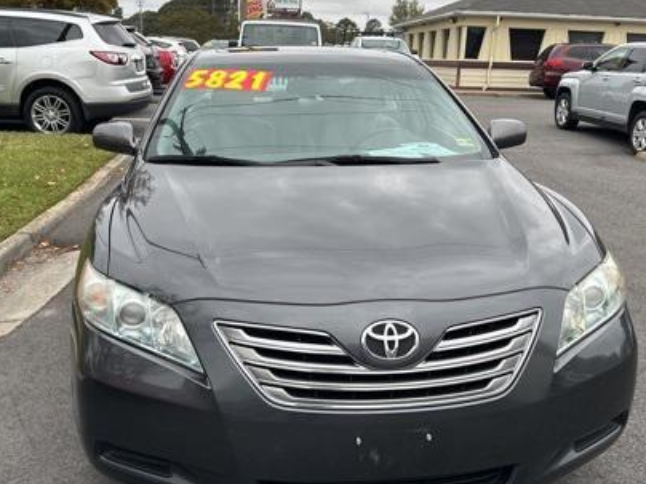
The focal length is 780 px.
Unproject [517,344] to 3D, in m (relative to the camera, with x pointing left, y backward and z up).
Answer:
(-0.58, -2.35, -0.30)

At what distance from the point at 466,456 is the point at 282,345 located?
62cm

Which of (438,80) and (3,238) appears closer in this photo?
(438,80)

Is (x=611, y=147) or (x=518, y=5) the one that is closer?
(x=611, y=147)

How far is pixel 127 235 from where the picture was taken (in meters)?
2.76

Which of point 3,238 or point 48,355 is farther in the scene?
point 3,238

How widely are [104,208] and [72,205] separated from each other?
4227mm

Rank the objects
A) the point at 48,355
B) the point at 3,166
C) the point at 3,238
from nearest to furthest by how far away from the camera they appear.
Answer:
1. the point at 48,355
2. the point at 3,238
3. the point at 3,166

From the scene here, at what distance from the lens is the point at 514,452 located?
7.62 feet

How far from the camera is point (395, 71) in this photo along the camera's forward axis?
4365mm

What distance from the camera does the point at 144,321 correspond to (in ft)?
7.89

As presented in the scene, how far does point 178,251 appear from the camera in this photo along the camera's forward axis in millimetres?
2578

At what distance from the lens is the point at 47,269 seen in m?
5.57

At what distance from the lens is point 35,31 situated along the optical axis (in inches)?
415

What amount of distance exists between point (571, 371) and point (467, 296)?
0.40 metres

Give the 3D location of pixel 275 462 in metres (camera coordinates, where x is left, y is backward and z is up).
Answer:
(0.13, -2.22, -0.62)

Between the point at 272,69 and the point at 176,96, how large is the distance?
22.1 inches

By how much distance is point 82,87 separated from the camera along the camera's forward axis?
410 inches

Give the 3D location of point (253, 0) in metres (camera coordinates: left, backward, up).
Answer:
(3.71, -41.25, 12.89)

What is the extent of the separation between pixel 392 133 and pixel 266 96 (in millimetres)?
706

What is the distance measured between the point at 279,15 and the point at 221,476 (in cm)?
3219

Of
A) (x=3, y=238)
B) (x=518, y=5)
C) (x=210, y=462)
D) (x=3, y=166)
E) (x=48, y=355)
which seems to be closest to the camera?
(x=210, y=462)

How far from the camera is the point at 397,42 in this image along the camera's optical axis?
2137cm
